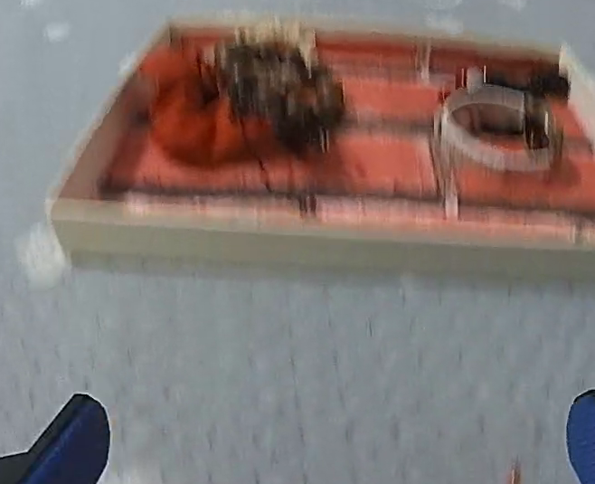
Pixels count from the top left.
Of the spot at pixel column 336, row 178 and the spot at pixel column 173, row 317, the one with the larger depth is the spot at pixel column 336, row 178.
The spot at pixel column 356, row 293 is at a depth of 0.26 m.
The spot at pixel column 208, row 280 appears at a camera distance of 0.27 m.
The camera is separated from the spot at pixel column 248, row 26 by 0.42 m.
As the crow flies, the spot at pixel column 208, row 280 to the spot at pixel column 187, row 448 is 0.09 m.
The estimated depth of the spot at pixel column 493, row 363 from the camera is 0.23 m.
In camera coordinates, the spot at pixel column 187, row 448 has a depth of 0.21 m.
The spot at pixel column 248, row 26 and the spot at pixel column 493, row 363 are 0.32 m apart.
